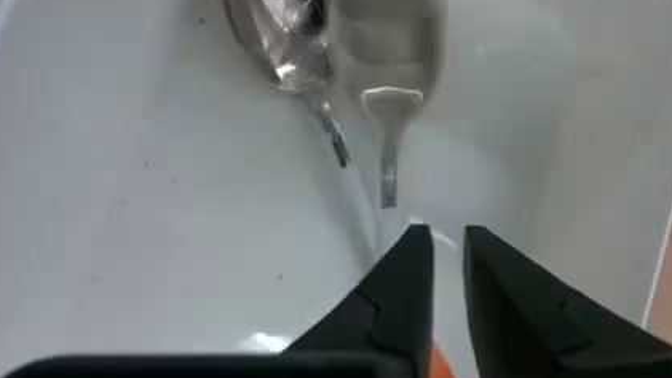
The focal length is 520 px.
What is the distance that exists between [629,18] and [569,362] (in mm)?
128

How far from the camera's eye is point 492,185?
0.168 m

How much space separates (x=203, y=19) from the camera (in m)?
0.146

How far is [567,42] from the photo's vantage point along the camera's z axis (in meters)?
0.172

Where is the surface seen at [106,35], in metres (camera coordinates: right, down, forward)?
(-0.056, -0.038, 0.133)

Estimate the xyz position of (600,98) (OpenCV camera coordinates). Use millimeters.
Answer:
(88, -30, 161)

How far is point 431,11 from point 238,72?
6.3 centimetres

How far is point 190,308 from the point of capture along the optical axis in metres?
0.152

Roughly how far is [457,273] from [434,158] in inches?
1.51

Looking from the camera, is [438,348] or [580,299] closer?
[580,299]

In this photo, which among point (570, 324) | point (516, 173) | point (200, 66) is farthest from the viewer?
point (516, 173)

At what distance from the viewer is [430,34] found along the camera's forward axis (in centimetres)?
16.0

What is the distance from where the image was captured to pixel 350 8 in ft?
0.500

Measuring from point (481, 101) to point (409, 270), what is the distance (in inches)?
4.00

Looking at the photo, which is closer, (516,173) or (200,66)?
(200,66)

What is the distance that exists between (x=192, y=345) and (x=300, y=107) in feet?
0.241

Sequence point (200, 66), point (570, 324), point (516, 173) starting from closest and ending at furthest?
point (570, 324), point (200, 66), point (516, 173)

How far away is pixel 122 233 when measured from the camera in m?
0.148

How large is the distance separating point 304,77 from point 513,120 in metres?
0.074

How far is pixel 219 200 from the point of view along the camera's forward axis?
15.3 cm

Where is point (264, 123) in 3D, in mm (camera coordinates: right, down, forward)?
(-20, -19, 153)

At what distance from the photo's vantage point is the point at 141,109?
0.146m
